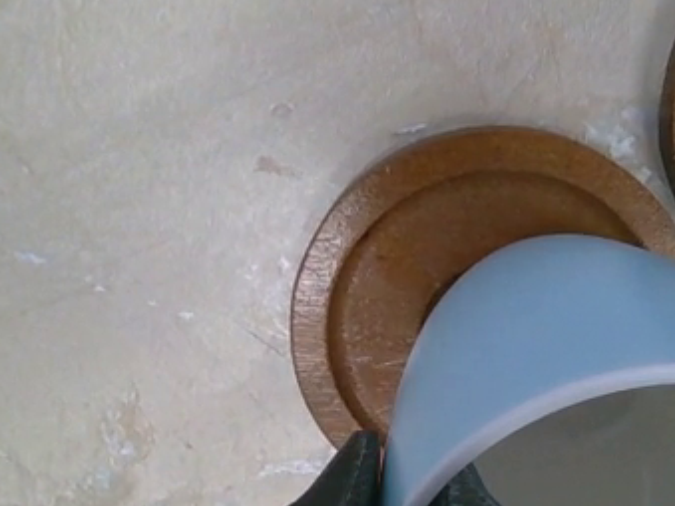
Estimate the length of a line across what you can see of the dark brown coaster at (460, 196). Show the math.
Real size: about 9.7 cm
Edges: (291, 345), (619, 168)
Size in the image = sqrt((619 - 291)^2 + (345 - 168)^2) = 373 px
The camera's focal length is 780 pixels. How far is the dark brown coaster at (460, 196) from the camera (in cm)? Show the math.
Distance from the camera = focal length * real size / size in the image = 780 * 9.7 / 373 = 20.3 cm
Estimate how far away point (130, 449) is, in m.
0.230
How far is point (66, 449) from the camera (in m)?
0.230
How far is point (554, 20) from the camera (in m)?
0.191
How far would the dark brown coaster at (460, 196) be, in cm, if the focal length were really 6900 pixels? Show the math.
Distance from the camera = focal length * real size / size in the image = 6900 * 9.7 / 373 = 179.4 cm
